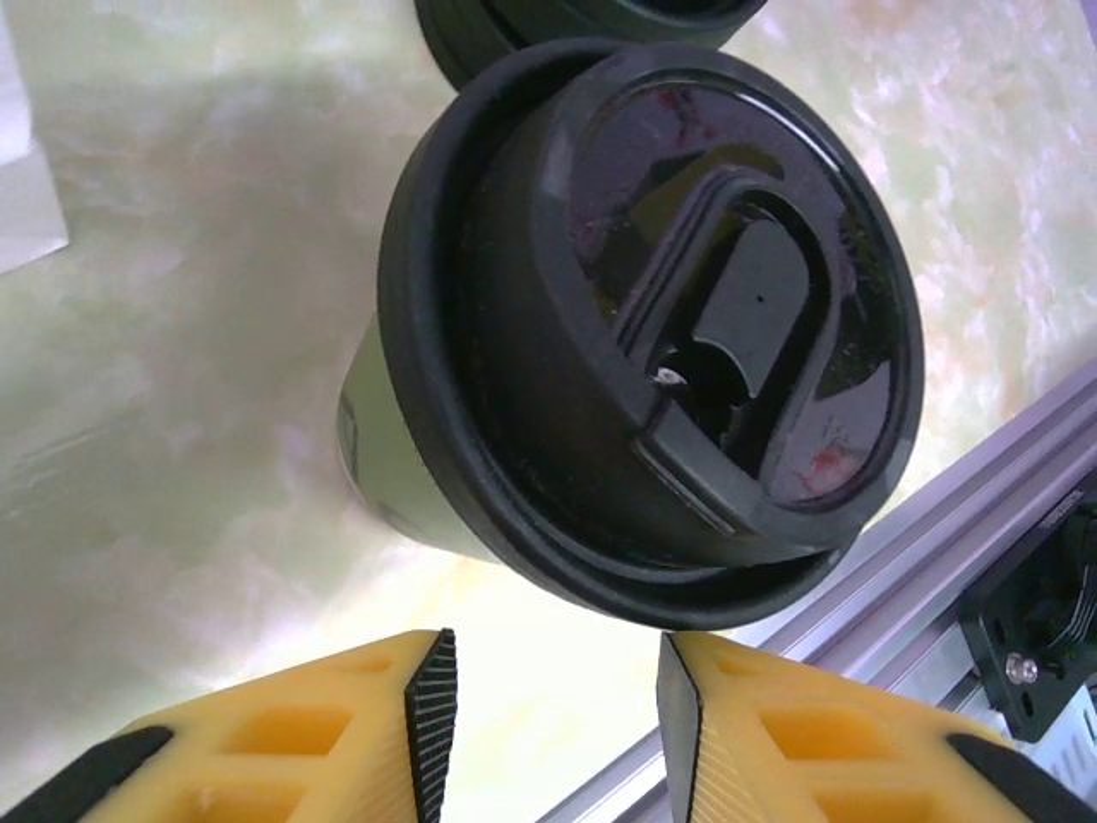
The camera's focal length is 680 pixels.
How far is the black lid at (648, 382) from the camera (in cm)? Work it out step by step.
Actual size ≈ 7.5 cm
Edge pixels: (639, 622), (661, 46)
Apparent size = √((661 - 639)² + (622 - 46)²) = 576 px
Depth = focal length × actual size / apparent size = 680 × 7.5 / 576 = 8.9 cm
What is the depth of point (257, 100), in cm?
18.4
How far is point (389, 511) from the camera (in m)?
0.17
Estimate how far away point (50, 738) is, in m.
0.14
